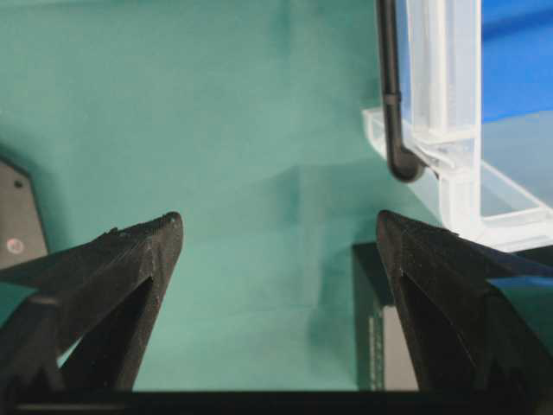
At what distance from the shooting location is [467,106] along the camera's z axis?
0.742ft

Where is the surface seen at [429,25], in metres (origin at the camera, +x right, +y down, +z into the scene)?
(0.064, -0.070, 0.216)

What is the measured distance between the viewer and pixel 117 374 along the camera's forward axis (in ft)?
0.408

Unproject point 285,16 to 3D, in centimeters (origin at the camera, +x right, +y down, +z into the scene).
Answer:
(1.2, -12.0, 35.3)

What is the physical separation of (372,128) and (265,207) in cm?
9.5

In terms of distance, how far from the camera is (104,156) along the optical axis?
0.374 m

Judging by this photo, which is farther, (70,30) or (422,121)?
(70,30)

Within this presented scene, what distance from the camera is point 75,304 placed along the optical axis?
0.097 m

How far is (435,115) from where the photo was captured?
0.753 feet

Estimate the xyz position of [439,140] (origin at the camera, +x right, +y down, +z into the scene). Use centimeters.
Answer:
(7.3, -2.7, 23.2)

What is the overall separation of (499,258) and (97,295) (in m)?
0.083

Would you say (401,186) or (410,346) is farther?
(401,186)

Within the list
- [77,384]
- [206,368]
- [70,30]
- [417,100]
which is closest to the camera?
[77,384]

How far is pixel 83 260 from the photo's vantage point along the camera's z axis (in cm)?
11.6

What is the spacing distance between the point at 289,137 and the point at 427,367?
0.895 ft

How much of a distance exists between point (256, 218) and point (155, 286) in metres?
0.261

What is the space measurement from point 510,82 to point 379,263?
27.1cm

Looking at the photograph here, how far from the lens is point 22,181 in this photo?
0.358 metres

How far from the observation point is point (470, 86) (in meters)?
0.223

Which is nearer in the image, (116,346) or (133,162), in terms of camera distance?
(116,346)

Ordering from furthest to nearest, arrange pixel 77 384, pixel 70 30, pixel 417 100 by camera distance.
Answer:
pixel 70 30 > pixel 417 100 > pixel 77 384

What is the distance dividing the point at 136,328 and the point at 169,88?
253mm

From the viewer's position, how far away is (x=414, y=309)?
13.7 centimetres
